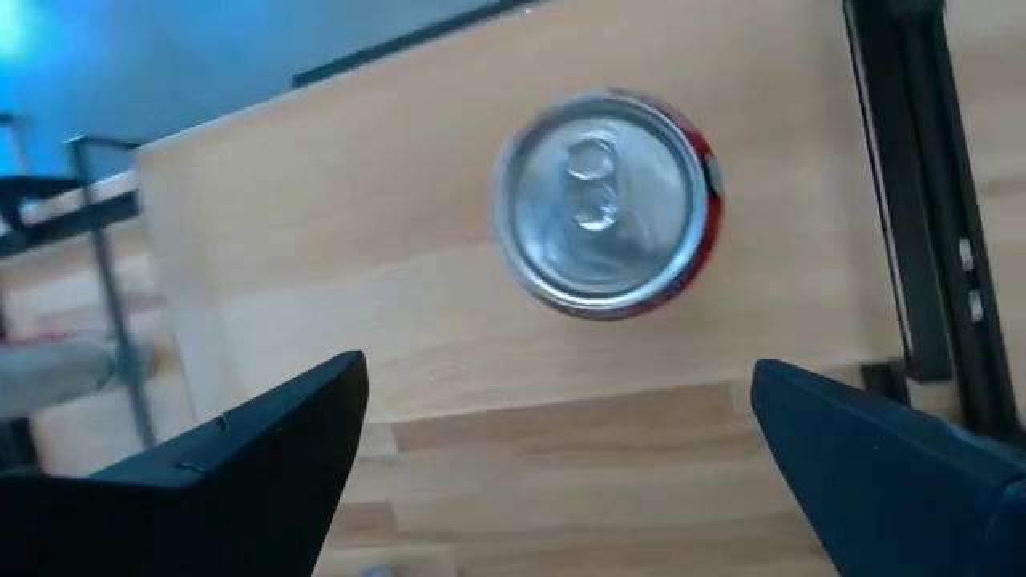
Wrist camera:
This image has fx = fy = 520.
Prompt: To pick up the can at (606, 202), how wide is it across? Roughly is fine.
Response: Approximately 60 millimeters

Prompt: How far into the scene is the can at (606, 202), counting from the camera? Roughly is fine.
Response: Approximately 130 millimeters

